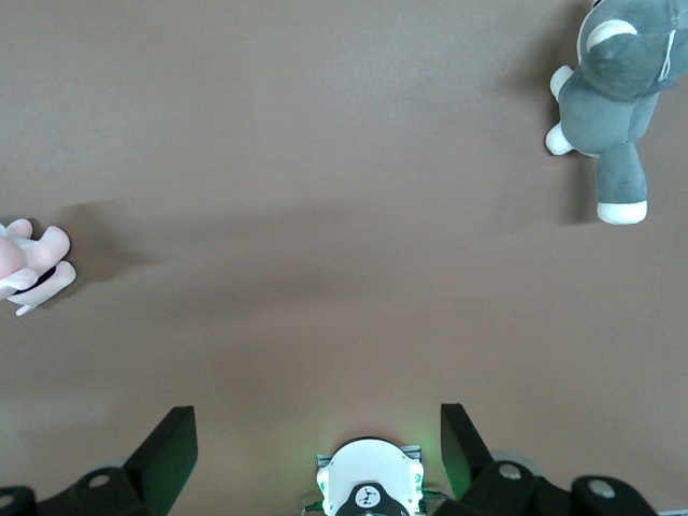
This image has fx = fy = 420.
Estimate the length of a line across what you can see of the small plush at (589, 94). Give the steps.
True size ~ 12.2 cm
Edge pixels: (551, 84), (653, 113)
Size in pixels = sqrt((653 - 551)**2 + (113 - 84)**2) = 106 px
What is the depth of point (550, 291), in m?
0.630
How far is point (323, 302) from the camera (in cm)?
64.5
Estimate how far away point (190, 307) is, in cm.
65.3
